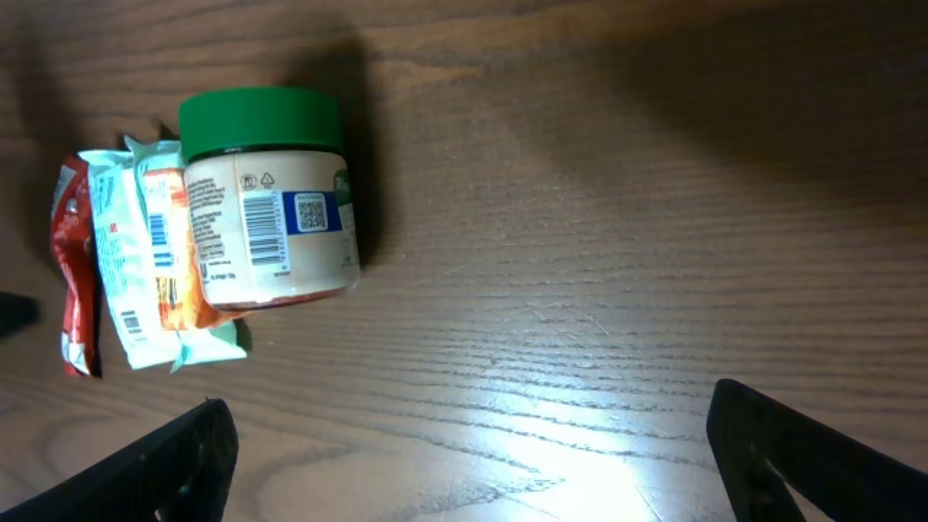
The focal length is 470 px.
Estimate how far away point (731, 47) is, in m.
0.17
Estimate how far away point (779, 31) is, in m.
0.16
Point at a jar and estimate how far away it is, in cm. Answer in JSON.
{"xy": [266, 176], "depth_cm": 18.0}
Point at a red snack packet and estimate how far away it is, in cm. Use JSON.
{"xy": [73, 218], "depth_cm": 28.9}
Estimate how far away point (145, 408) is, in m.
0.31
